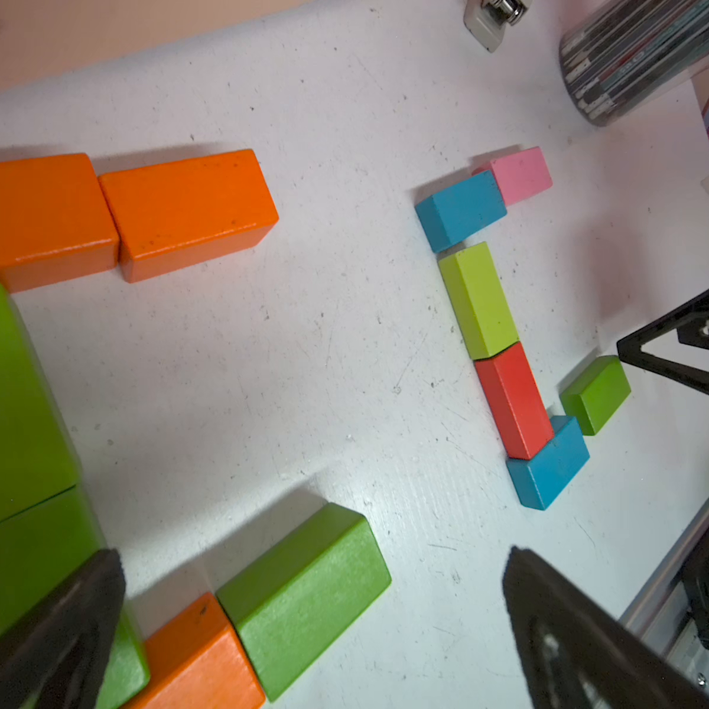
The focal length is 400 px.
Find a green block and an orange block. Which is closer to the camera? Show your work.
Green block: at (305, 589), depth: about 14.2 cm
Orange block: at (14, 223), depth: about 11.5 cm
Comparison: 11.5 < 14.2
Closer to the camera: orange block
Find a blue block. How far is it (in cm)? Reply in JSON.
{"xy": [542, 476], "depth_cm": 23.3}
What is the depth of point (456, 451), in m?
0.22
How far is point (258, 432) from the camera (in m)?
0.17
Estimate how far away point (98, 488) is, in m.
0.14
